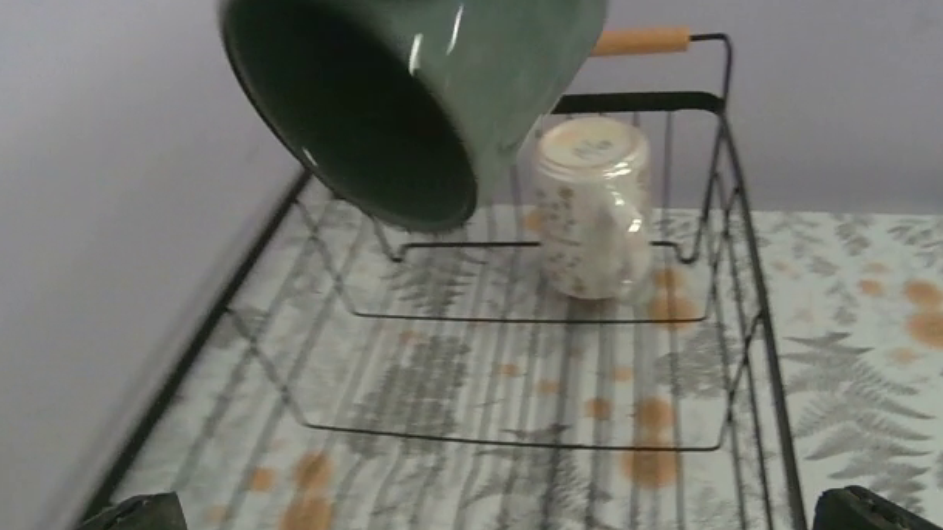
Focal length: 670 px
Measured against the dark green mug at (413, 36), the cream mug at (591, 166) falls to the right in the image.
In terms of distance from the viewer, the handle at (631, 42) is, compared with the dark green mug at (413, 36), farther.
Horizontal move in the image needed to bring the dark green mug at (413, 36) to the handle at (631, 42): right.
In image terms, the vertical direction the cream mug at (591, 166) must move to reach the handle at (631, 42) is up.
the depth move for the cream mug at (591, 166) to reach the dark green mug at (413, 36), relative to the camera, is closer
